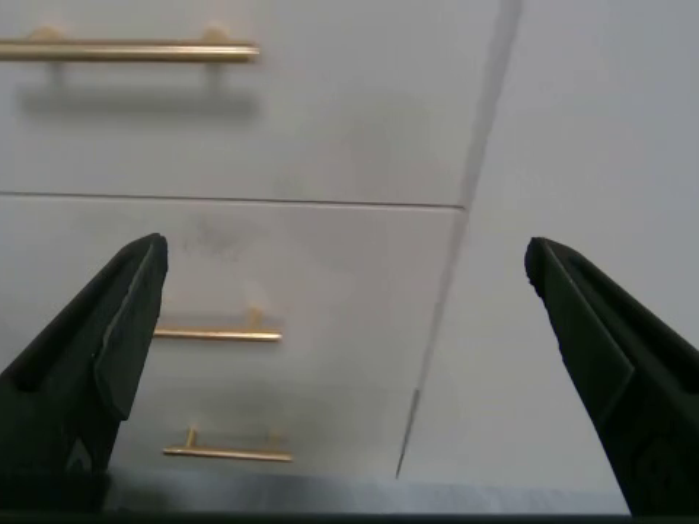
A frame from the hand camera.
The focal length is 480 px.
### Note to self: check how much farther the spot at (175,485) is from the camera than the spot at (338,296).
11.8 inches

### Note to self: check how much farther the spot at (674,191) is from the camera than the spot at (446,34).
3.2 inches

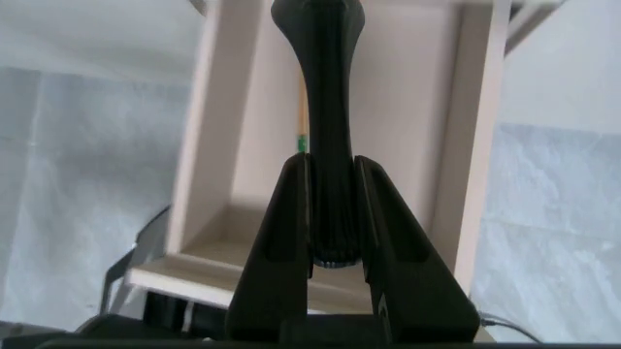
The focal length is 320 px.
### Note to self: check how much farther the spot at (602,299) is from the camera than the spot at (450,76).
11.3 inches

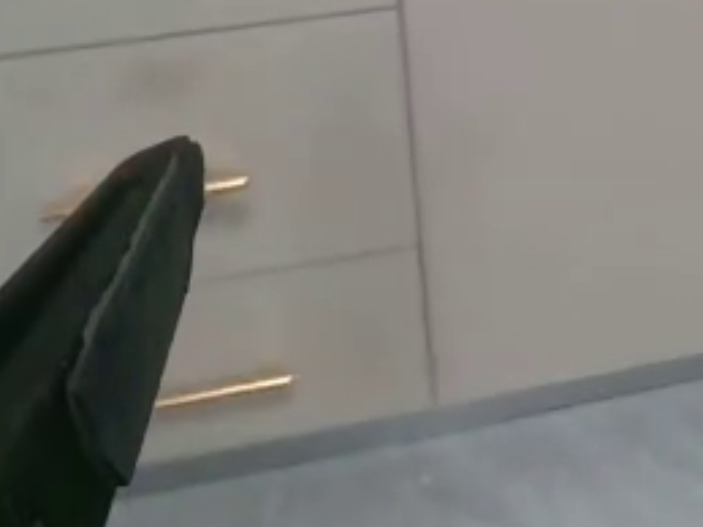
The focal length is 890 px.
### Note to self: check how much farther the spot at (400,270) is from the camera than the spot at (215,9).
7.7 inches

